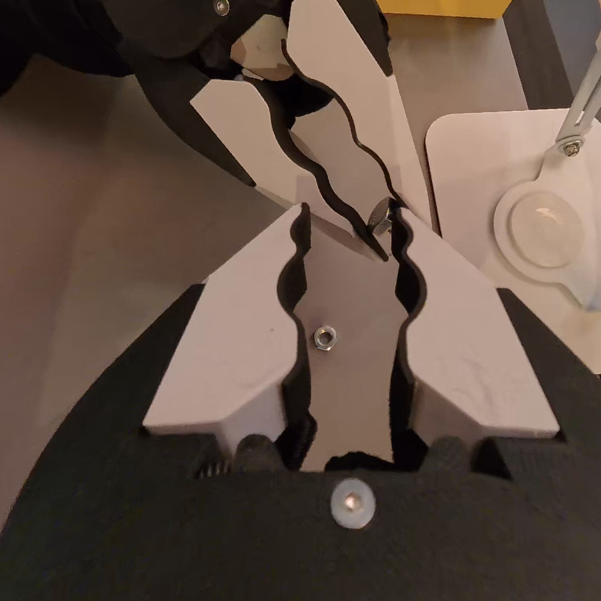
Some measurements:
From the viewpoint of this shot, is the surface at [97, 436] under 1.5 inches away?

no

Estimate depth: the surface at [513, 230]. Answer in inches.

about 10.5 inches

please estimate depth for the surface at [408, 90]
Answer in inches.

about 11.8 inches

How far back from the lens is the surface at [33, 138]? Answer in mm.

about 312 millimeters

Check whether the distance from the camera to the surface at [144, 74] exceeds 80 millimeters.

yes

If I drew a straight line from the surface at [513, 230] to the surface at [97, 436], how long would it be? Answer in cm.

about 29.3 centimeters

